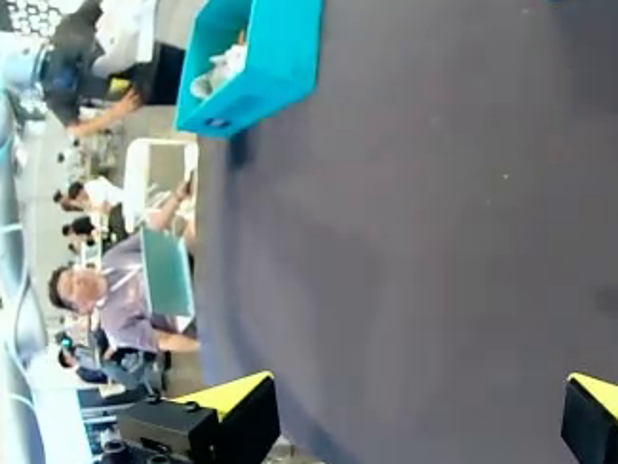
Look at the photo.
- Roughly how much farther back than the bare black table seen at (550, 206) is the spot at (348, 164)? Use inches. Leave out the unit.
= 9.7
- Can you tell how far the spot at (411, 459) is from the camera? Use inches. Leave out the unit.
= 18.4
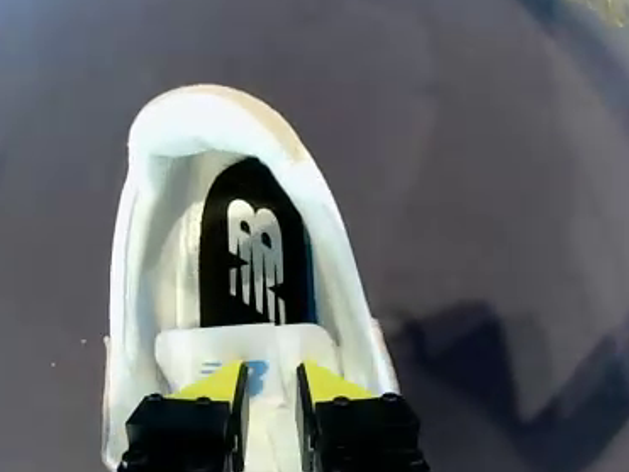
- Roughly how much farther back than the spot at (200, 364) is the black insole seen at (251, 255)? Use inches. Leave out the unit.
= 1.4
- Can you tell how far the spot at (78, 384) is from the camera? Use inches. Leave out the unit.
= 7.0
